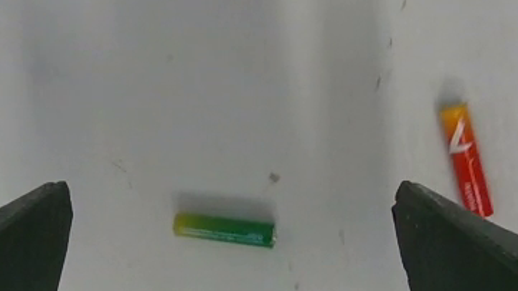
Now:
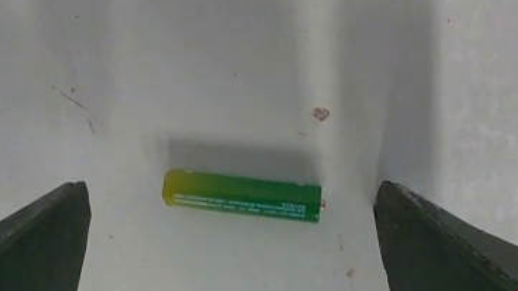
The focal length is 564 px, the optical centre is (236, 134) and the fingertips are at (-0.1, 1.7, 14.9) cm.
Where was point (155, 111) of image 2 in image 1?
[171, 174]
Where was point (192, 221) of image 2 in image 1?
[191, 247]
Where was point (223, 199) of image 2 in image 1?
[211, 231]
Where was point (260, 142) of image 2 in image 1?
[236, 195]
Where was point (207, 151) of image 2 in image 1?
[202, 201]
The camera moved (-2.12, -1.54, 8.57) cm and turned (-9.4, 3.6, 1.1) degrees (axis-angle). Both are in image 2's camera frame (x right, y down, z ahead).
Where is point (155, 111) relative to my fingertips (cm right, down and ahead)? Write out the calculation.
Same point in image 1: (171, 174)
Lens distortion: small
Without the rotation = (171, 174) rotated by (9.4, -3.6, -1.1) degrees = (134, 83)
Shift in y = 83 − 111 = -28 px
Pixels from centre = 83 − 134 = -51 px
Depth = (focal length × move down − pixels from centre × move ahead) / shift = (564 × (-1.54) − (-51) × 8.57) / (-28) = (-868.56 − (-437.07)) / (-28) = -431.49 / (-28) = 15.4 cm
Right of the camera = (x − centre x) × depth / focal length = (155 − 236) × 15.4 / 564 = -2.2 cm
Down from the camera = (y − centre y) × depth / focal length = (111 − 134) × 15.4 / 564 = -0.6 cm
From the fingertips = (right, down, depth) − fingertips = (-2.2, -0.6, 15.4) − (-0.1, 1.7, 14.9) = (-2.1, -2.3, 0.5) cm
Between the fingers? no
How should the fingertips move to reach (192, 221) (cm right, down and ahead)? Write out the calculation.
Same point in image 1: (191, 247)
Lens distortion: small
Without the rotation = (191, 247) rotated by (9.4, -3.6, -1.1) degrees = (158, 155)
Shift in y = 155 − 221 = -66 px
Pixels from centre = 155 − 134 = 21 px
Depth = (focal length × move down − pixels from centre × move ahead) / shift = (564 × (-1.54) − 21 × 8.57) / (-66) = (-868.56 − 179.97) / (-66) = -1048.53 / (-66) = 15.9 cm
Right of the camera = (x − centre x) × depth / focal length = (192 − 236) × 15.9 / 564 = -1.2 cm
Down from the camera = (y − centre y) × depth / focal length = (221 − 134) × 15.9 / 564 = 2.5 cm
From the fingertips = (right, down, depth) − fingertips = (-1.2, 2.5, 15.9) − (-0.1, 1.7, 14.9) = (-1.1, 0.8, 1.0) cm
Between the fingers? maybe
